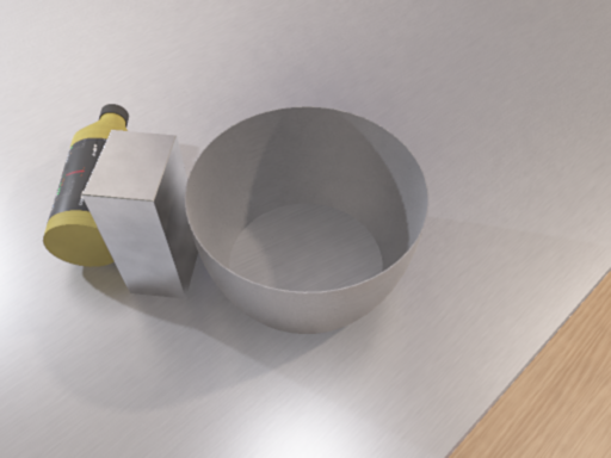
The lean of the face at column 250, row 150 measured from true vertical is 6°.
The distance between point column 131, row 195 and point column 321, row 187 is 218 millimetres.
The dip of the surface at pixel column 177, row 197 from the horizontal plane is 90°.
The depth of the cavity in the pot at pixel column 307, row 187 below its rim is 110 millimetres.
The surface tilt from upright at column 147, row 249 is 0°.
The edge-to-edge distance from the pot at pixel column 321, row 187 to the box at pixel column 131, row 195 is 9 millimetres.
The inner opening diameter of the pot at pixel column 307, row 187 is 191 millimetres.
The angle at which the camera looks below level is 53°.
